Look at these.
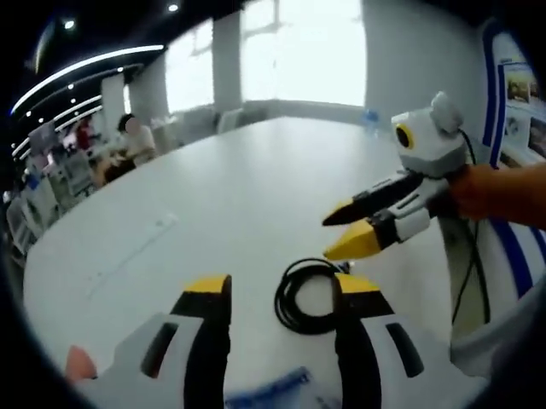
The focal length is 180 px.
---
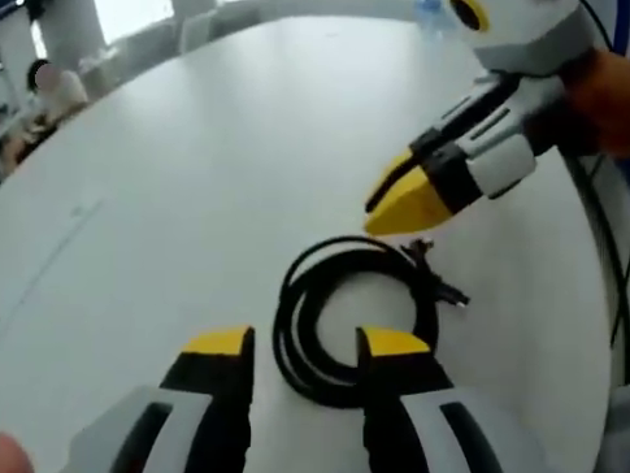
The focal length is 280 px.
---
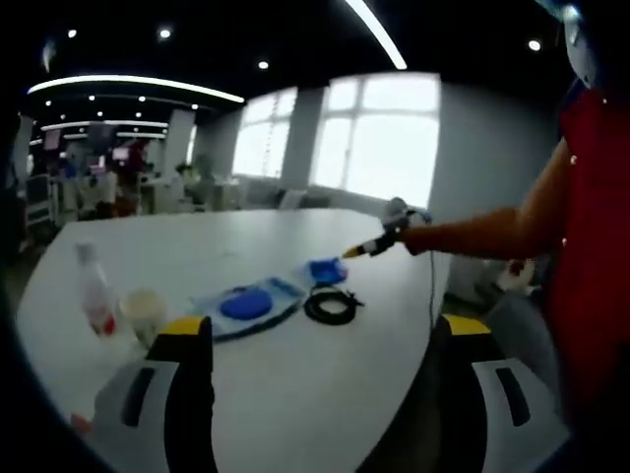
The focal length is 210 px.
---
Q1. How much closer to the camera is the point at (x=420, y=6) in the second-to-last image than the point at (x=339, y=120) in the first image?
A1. 42.3 inches.

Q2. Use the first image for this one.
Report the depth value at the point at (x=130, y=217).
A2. 14.5 inches.

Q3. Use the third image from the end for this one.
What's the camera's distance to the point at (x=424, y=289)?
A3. 7.9 inches.

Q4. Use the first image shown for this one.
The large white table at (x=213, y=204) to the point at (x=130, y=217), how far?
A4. 10.1 inches.

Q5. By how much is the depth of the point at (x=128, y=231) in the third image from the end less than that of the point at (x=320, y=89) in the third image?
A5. 98.2 inches.

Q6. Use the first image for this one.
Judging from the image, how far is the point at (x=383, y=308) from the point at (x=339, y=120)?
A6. 87.7 inches.

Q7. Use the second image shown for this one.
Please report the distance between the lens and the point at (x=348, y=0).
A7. 57.6 inches.

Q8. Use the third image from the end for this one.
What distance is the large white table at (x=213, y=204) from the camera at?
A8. 16.5 inches.

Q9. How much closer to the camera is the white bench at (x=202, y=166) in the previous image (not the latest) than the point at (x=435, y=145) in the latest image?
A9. 67.8 inches.

